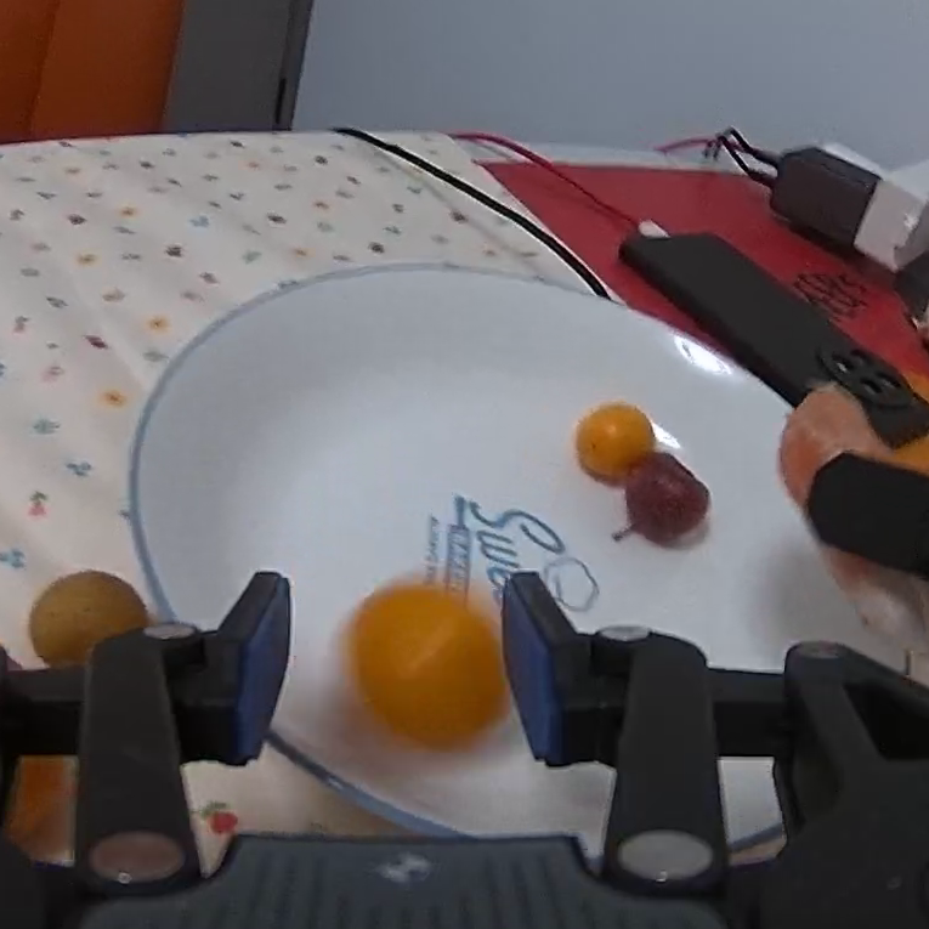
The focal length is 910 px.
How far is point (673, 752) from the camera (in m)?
0.076
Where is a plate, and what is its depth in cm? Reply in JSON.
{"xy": [355, 430], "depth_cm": 27.3}
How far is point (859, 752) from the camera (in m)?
0.071
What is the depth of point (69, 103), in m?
0.799
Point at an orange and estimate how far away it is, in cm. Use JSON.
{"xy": [618, 430], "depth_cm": 27.5}
